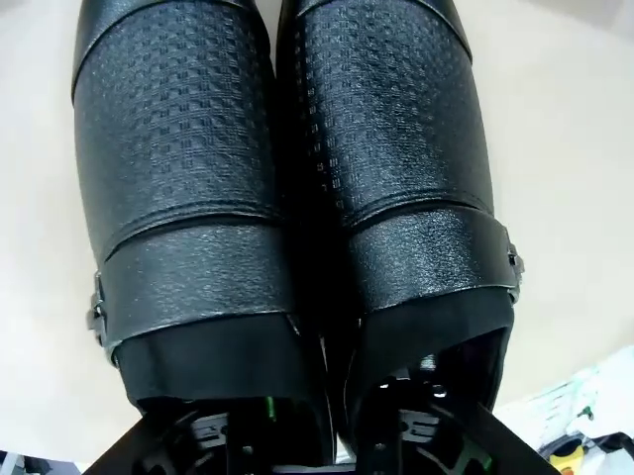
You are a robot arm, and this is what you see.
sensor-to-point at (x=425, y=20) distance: 10.3 centimetres
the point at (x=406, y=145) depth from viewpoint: 9.7 centimetres
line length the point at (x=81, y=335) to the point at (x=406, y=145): 19.4 centimetres
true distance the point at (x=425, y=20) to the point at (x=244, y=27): 6.1 centimetres
